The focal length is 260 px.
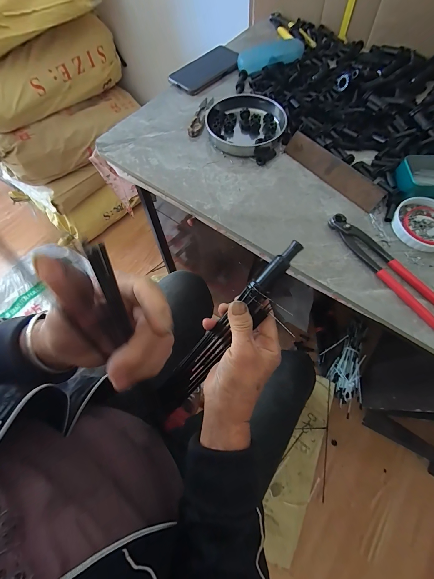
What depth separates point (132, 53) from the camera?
1.173 m

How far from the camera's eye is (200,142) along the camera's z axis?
1.559ft

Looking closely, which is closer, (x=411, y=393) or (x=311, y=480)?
(x=411, y=393)

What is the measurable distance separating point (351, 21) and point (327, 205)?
1.798 feet

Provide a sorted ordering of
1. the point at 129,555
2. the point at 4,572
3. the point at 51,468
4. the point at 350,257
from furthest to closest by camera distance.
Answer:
the point at 350,257 → the point at 51,468 → the point at 129,555 → the point at 4,572

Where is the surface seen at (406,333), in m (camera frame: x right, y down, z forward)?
(0.242, 0.056, 0.326)

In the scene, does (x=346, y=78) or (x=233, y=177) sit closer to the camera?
(x=233, y=177)

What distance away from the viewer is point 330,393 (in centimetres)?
100.1

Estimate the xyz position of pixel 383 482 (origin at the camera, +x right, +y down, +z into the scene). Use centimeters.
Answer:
(59.3, 69.0, 91.0)

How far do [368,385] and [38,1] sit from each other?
5.351ft

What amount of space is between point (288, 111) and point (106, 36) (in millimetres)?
1027

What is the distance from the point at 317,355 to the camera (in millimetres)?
1074

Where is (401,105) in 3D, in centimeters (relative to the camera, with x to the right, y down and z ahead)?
(34.5, -34.5, 47.7)

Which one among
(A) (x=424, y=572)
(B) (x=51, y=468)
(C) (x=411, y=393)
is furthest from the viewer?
(A) (x=424, y=572)

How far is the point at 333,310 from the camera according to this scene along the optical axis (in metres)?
1.131

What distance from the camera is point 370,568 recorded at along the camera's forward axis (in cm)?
84.8

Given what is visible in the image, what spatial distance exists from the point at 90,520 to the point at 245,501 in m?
0.127

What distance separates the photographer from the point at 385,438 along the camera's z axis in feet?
2.995

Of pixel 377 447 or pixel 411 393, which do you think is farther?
pixel 377 447

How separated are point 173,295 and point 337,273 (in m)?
0.314

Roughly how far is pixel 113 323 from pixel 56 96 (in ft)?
3.761

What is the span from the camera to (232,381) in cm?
24.6

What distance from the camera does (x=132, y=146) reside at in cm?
46.7
